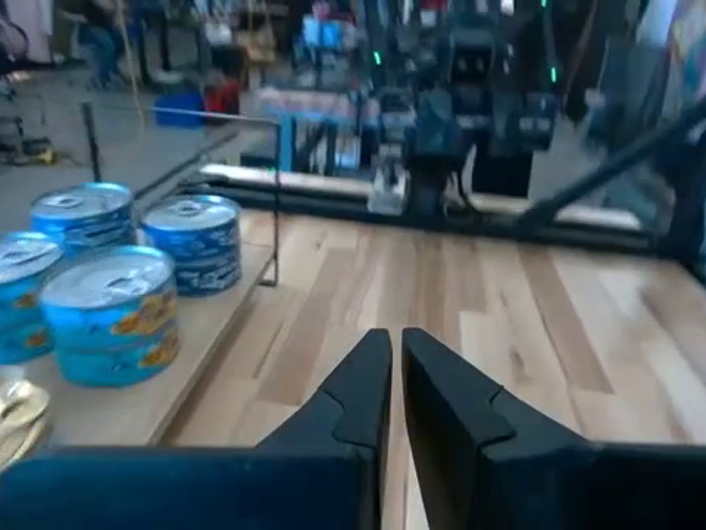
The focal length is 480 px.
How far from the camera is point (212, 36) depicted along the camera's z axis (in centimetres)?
374.2

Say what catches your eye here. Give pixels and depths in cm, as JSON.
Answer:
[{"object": "tabletop", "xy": [544, 324], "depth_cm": 50.5}, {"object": "shelf", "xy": [199, 354], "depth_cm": 35.6}]

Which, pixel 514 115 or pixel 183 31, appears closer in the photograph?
pixel 514 115

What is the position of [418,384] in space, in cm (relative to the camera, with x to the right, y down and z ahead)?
(1.2, 2.2, 8.5)

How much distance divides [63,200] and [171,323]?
19.1 centimetres

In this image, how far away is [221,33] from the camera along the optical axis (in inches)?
146.52

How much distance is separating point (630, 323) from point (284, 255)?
0.41m

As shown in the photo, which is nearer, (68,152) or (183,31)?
(68,152)

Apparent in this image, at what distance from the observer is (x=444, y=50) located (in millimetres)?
481

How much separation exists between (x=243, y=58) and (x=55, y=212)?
373.5 cm

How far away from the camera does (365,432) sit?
61 millimetres

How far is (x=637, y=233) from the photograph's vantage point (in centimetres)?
71.2

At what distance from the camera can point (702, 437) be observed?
1.230ft

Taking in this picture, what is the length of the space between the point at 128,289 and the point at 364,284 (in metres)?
0.29

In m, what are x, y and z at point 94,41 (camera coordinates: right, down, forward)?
(-2.145, -1.852, 3.957)

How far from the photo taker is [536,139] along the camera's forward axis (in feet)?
1.59

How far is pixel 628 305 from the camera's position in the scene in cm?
55.2

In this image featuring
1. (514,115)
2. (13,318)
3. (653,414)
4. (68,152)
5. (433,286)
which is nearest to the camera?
(13,318)
